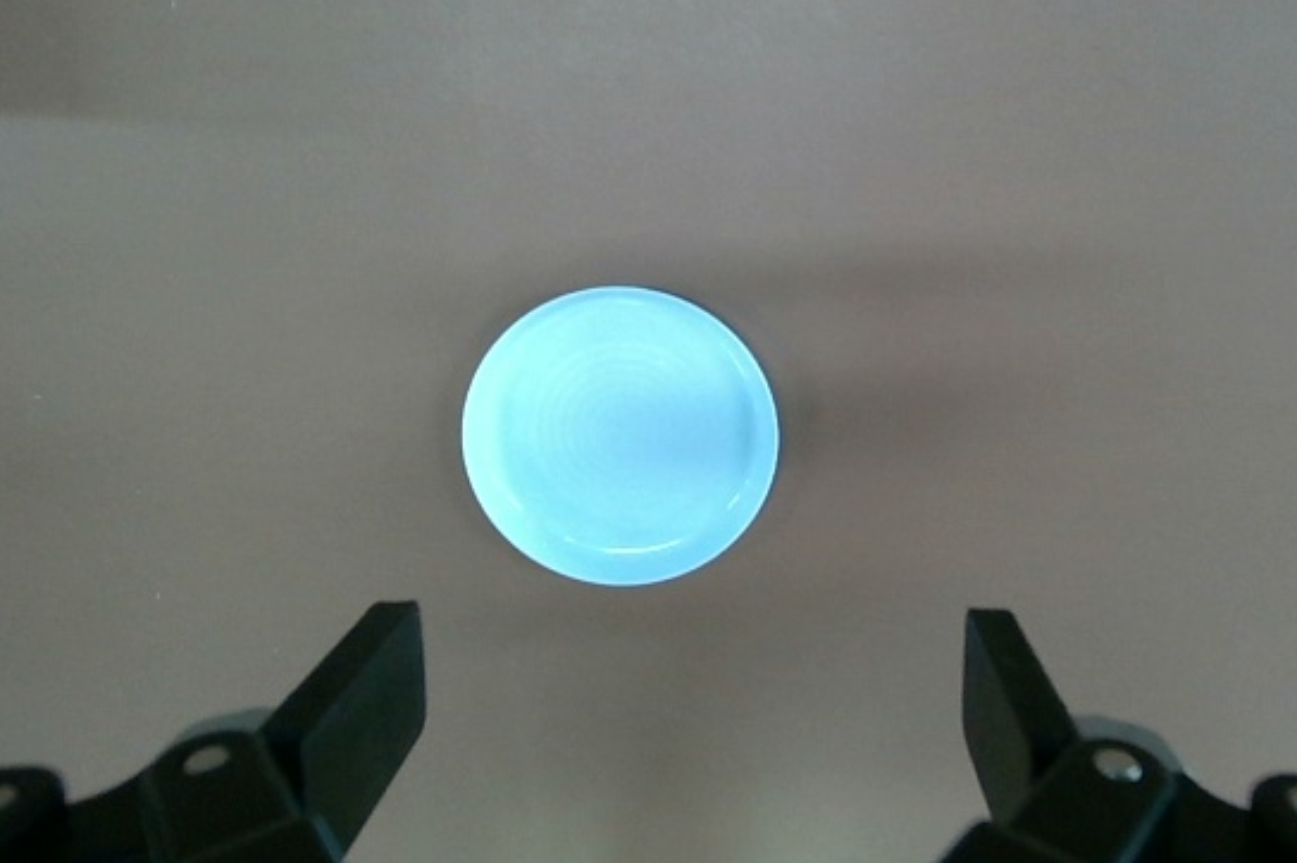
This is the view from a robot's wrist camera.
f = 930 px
> The plate less wide than 4 in? (yes/no)
no
> Depth estimate for the plate, please.
21.8 in
